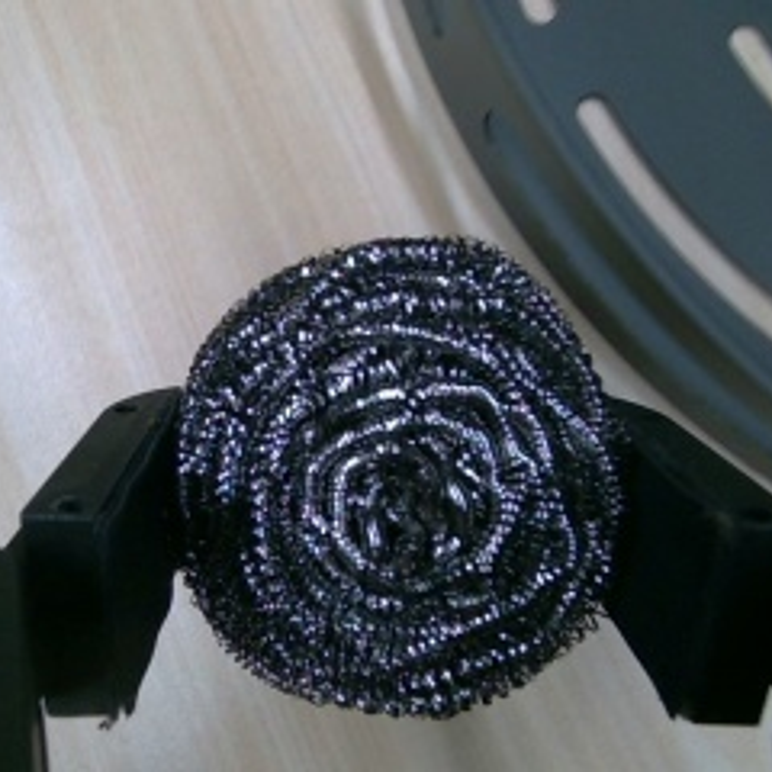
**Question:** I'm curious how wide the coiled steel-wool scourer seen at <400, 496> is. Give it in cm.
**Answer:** About 4.4 cm.

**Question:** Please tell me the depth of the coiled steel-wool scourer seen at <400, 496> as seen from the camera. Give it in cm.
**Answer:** The camera is 6.8 cm from the coiled steel-wool scourer seen at <400, 496>.

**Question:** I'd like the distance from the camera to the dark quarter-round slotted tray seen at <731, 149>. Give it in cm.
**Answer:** Depth: 16.5 cm.

